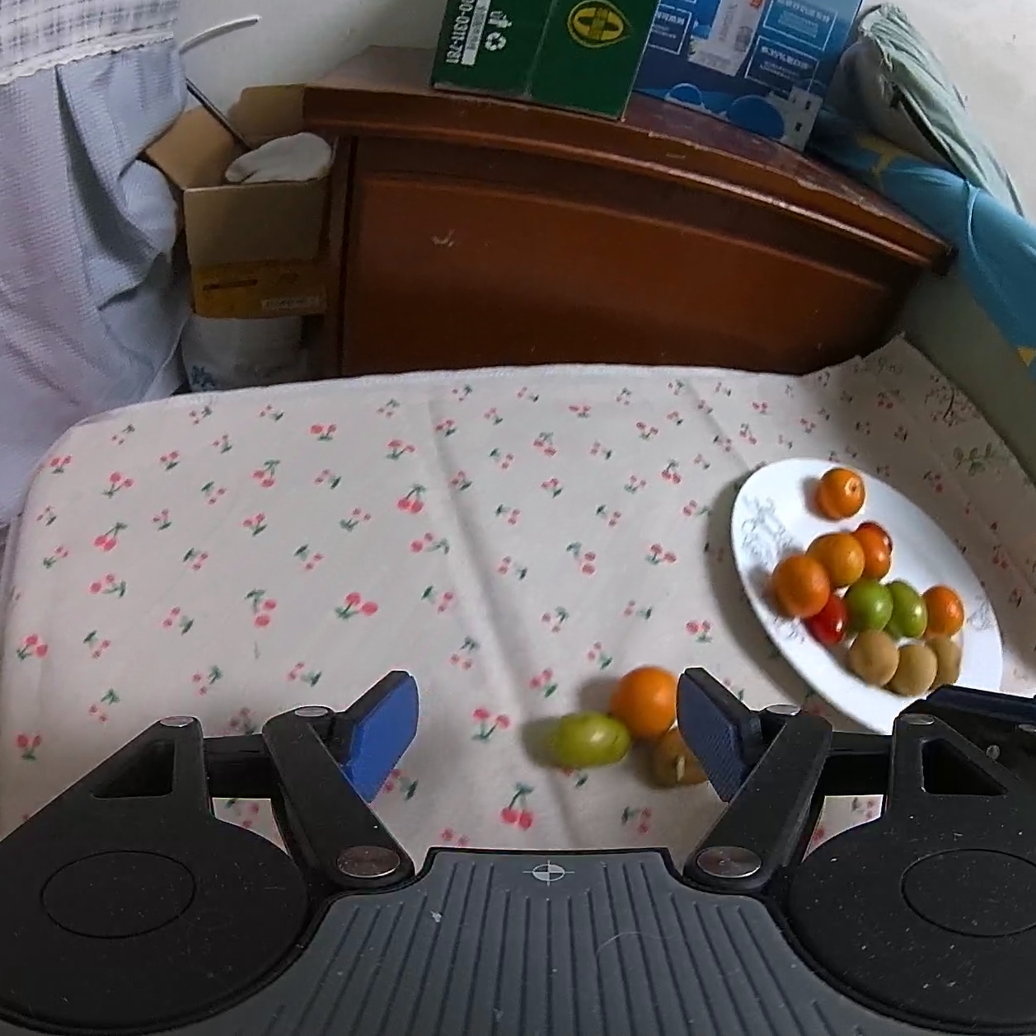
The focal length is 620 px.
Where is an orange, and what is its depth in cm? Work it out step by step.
Pixel: (642, 699)
Opposite edges: (642, 739), (644, 666)
Size in pixels = √((644 − 642)² + (739 − 666)²) = 73 px
Real size ≈ 3.0 cm
Depth = focal length × real size ÷ size in pixels = 620 × 3.0 ÷ 73 = 25.5 cm
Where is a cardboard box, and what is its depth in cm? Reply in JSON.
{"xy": [747, 44], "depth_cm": 43.7}
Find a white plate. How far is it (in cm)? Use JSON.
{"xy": [775, 520], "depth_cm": 34.8}
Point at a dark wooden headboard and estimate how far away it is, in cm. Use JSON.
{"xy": [496, 234], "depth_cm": 36.4}
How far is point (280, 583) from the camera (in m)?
0.253
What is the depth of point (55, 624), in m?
0.203
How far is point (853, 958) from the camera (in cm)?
4.3
